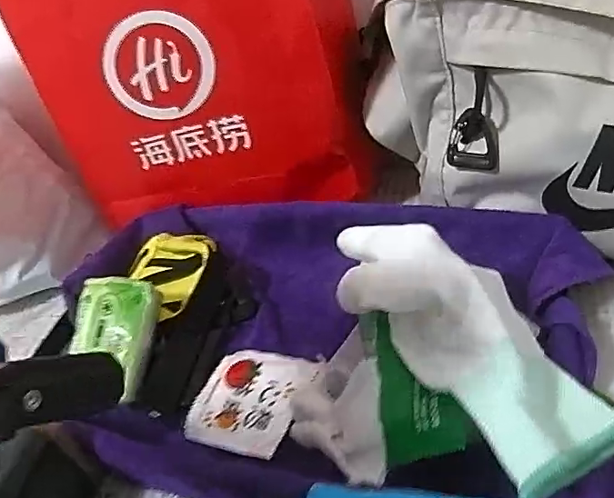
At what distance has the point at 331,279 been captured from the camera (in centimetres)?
37.3

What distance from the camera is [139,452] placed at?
0.260 m

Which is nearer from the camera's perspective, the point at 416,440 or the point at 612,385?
the point at 416,440

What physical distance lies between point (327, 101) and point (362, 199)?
0.292 feet

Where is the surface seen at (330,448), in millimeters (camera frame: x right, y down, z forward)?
(10, 89, 240)

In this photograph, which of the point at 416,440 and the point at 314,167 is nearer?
the point at 416,440

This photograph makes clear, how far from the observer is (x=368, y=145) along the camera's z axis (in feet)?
1.431

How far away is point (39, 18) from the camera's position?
14.20 inches

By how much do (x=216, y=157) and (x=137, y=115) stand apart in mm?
70

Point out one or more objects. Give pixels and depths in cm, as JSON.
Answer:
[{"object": "white strawberry sachet", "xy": [245, 402], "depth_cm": 30.0}, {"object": "white glove", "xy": [449, 311], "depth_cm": 22.9}, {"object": "green tissue pack", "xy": [113, 320], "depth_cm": 32.6}, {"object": "green packet", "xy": [413, 402], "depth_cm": 23.8}, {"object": "purple towel", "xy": [507, 239], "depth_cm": 33.4}, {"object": "red paper bag", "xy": [195, 74], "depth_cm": 37.5}]

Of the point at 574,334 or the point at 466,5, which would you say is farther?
the point at 466,5

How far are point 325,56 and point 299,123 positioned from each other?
52mm

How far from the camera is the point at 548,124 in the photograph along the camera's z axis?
30.0cm

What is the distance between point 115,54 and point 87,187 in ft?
0.449

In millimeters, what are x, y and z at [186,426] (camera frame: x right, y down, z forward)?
(-69, 98, 299)

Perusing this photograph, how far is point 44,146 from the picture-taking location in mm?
490

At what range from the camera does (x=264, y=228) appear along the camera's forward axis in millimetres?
411

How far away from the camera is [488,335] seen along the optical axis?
8.42 inches
